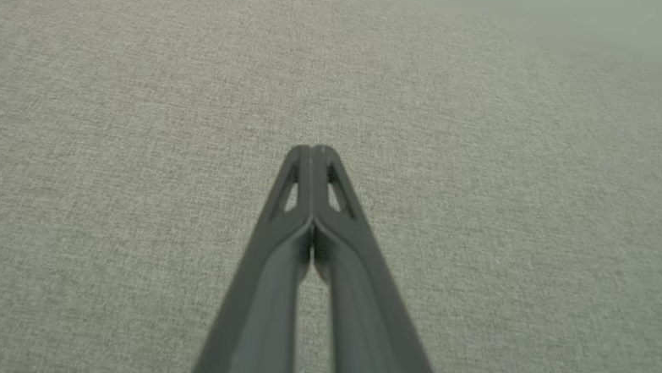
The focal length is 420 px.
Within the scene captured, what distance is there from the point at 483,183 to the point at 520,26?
26.5 cm

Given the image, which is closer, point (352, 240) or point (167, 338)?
point (352, 240)

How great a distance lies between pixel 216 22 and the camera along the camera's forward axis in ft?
0.892

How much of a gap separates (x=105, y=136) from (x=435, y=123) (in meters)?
0.186

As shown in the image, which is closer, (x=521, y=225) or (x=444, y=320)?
(x=444, y=320)

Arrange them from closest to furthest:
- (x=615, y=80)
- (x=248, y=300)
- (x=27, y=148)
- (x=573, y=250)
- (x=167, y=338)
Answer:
(x=248, y=300) < (x=167, y=338) < (x=27, y=148) < (x=573, y=250) < (x=615, y=80)

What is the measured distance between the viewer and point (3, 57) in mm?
204

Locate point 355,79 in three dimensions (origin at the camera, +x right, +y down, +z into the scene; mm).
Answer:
(16, -70, 264)

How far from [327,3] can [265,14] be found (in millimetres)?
67

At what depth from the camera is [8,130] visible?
178 millimetres

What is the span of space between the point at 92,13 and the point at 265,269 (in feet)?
0.867

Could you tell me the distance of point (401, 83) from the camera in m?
0.274

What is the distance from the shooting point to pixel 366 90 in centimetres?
26.0

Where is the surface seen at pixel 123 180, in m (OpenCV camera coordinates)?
(-0.093, -0.002, 0.178)

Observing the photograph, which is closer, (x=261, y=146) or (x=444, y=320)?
(x=444, y=320)

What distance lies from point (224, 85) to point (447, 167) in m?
0.135

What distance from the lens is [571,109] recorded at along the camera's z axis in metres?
0.306

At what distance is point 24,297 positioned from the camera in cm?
14.4

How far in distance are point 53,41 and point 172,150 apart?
0.114 m

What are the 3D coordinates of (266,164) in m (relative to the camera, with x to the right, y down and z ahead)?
(-0.032, -0.011, 0.203)

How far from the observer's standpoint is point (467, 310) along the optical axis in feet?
0.612

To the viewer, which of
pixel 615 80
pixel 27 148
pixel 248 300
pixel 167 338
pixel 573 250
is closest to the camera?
pixel 248 300

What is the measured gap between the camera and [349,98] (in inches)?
9.84
